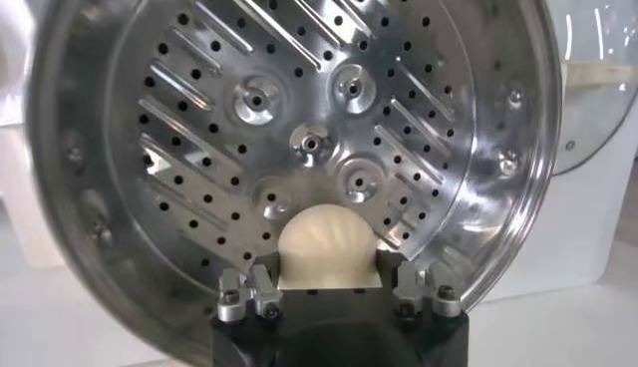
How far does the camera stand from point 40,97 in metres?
0.150

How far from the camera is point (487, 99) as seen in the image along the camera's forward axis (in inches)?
10.17

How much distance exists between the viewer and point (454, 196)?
0.963 feet

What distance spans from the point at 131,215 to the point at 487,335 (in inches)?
20.59

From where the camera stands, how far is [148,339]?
0.625 ft

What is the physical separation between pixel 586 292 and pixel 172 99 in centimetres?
72.3

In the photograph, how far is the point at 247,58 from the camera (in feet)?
0.740

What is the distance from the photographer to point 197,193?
0.801ft

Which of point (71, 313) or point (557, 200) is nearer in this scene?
point (71, 313)

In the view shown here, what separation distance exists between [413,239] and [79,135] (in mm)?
257

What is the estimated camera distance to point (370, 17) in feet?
0.777

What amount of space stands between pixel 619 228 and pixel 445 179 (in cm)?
52.0

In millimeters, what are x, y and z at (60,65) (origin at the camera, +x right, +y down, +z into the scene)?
(-123, -57, 154)

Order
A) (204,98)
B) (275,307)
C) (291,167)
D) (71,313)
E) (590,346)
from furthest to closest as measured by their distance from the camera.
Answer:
(590,346)
(71,313)
(291,167)
(204,98)
(275,307)

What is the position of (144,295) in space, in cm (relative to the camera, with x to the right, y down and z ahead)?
(-10.9, 6.6, 20.0)

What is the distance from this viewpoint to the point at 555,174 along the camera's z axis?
50.1 centimetres

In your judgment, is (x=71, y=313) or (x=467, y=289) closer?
(x=467, y=289)

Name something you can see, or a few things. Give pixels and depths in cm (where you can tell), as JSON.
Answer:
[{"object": "baozi", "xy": [327, 246]}, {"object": "steamer floor", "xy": [199, 130], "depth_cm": 23.2}]
